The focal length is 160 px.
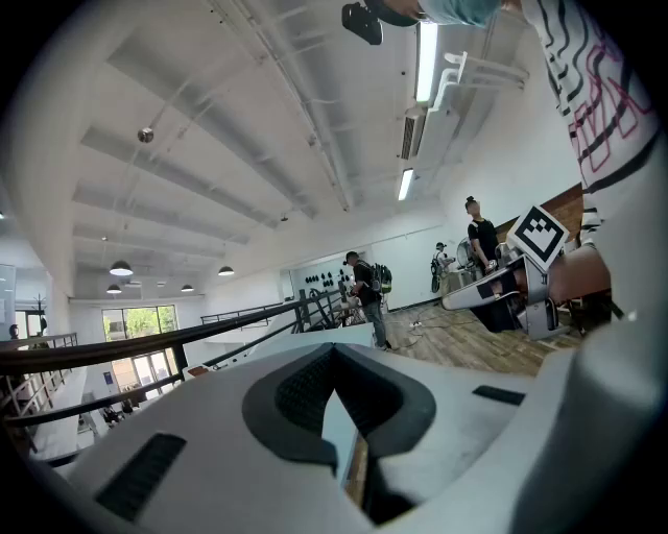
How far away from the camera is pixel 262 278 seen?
18.798ft

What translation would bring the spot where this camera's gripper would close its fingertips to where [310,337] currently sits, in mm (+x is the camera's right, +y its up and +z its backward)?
(-184, -492, -1044)

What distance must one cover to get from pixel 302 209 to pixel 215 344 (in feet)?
22.44

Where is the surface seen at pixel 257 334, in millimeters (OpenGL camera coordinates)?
(-2901, -2581, -5439)

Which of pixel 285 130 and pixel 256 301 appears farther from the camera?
pixel 256 301

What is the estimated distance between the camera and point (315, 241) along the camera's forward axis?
534.1 cm

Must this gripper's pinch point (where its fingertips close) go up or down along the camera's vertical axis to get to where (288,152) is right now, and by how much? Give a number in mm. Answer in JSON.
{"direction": "up", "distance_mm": 2255}

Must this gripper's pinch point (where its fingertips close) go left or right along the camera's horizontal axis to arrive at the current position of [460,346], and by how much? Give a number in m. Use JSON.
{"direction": "right", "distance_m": 1.618}

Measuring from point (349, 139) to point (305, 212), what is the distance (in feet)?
8.59

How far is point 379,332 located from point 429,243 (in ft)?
11.83

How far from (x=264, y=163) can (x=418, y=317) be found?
4.74 m

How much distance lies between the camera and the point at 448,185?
12.059 ft

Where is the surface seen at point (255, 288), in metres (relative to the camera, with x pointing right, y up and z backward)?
(-3.020, -0.833, -5.729)

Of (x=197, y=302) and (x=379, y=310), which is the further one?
(x=197, y=302)

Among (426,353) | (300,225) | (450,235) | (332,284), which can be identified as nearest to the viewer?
(426,353)

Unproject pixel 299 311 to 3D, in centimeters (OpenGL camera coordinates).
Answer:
(-43.1, -56.1, -192.6)

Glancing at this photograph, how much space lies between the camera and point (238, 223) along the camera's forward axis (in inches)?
179.37

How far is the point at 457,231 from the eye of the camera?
3924 mm

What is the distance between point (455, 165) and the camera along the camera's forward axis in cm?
302.5

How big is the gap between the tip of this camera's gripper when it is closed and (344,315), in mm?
2422

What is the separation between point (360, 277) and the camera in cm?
222.5

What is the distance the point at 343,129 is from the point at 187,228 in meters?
4.53

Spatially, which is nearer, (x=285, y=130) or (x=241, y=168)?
(x=285, y=130)

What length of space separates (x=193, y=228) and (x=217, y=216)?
788mm

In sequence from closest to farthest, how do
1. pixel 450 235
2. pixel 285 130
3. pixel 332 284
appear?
pixel 285 130 < pixel 450 235 < pixel 332 284

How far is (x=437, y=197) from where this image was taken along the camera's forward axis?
14.415 ft

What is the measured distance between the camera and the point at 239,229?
4913 mm
